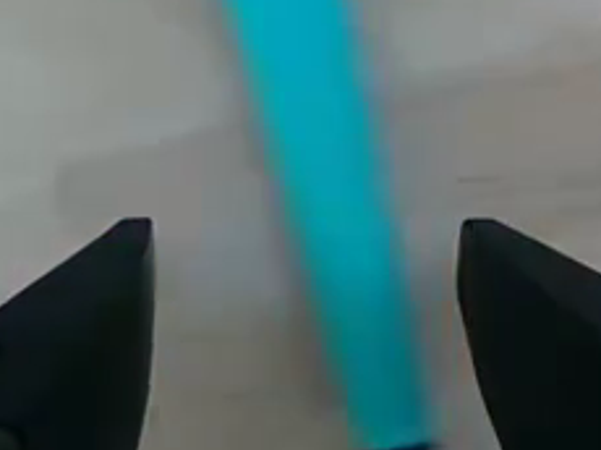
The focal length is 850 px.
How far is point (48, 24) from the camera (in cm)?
13.1
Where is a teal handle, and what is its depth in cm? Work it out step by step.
Pixel: (286, 48)
Edges: (253, 92), (357, 68)
Span in the image = sqrt((357 - 253)**2 + (92 - 68)**2) = 107 px
Actual span ~ 1.5 cm
Distance = focal length * actual span / span in the image = 850 * 1.5 / 107 = 11.9 cm
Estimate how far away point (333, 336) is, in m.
0.111
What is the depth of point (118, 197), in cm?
12.3
